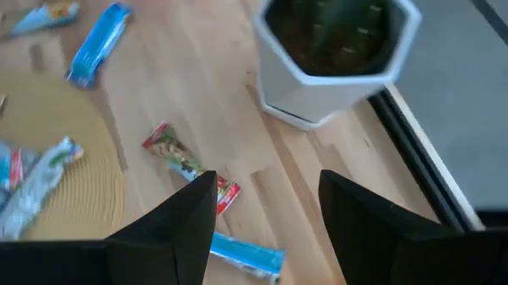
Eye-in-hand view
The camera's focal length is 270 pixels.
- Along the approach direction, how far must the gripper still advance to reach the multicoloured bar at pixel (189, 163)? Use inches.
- Approximately 7.7 inches
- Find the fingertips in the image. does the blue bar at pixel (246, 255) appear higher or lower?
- Lower
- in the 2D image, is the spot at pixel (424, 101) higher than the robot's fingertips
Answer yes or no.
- Yes
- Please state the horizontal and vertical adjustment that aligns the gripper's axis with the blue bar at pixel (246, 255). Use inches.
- Left by 0.2 inches, down by 6.6 inches
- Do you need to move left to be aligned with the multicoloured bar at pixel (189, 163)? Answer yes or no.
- Yes
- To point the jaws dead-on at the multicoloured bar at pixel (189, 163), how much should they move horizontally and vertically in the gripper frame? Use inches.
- Left by 2.9 inches, down by 3.6 inches
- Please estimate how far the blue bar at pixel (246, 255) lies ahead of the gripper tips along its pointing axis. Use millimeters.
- Approximately 129 millimeters
